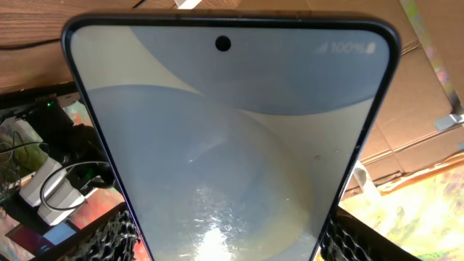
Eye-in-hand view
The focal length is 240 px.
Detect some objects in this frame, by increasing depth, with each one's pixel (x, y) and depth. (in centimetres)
- black cable: [27, 46], 33.5 cm
- brown cardboard box: [404, 138], 85.8 cm

